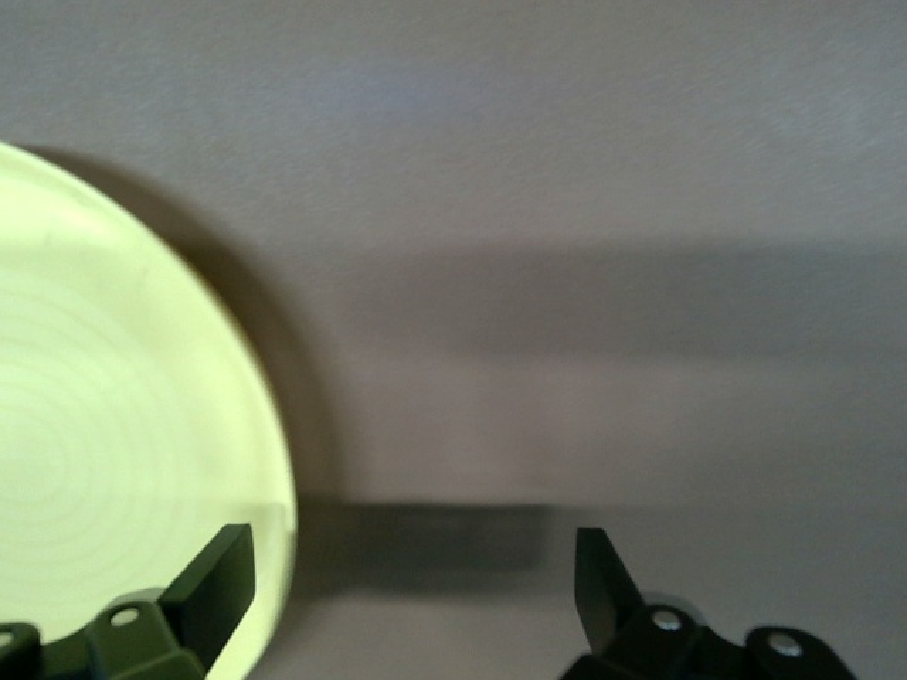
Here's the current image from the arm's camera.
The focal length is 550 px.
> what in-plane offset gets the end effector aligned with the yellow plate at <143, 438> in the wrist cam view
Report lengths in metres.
0.080 meters to the left and 0.032 meters up, roughly.
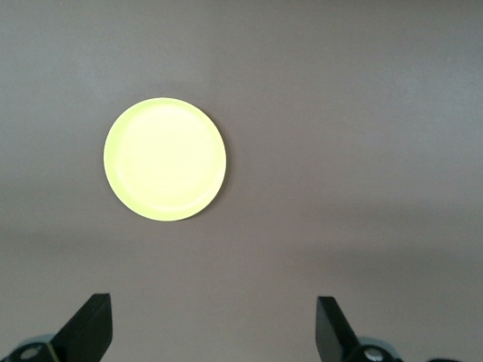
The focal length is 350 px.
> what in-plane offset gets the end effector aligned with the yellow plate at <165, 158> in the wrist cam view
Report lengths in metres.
0.102 meters to the left and 0.047 meters up, roughly.
